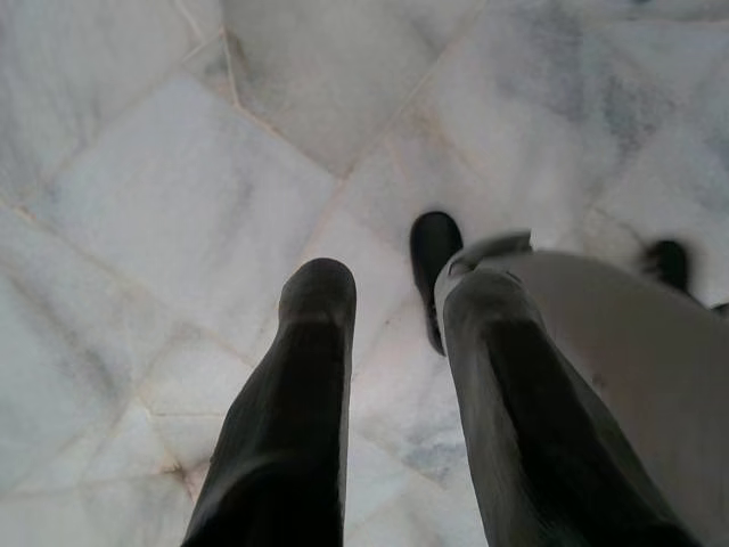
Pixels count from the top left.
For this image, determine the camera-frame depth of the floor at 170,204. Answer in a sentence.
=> The depth of the floor at 170,204 is 61.9 centimeters.
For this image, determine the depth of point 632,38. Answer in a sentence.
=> The depth of point 632,38 is 55.8 centimeters.
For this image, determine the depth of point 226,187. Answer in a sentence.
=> The depth of point 226,187 is 61.1 centimeters.
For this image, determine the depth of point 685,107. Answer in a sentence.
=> The depth of point 685,107 is 57.0 centimeters.
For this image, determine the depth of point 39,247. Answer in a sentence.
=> The depth of point 39,247 is 64.2 centimeters.
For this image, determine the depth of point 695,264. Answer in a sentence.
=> The depth of point 695,264 is 60.5 centimeters.
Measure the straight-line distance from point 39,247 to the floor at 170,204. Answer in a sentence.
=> The estimated distance from the floor at 170,204 to point 39,247 is 20.1 centimeters.
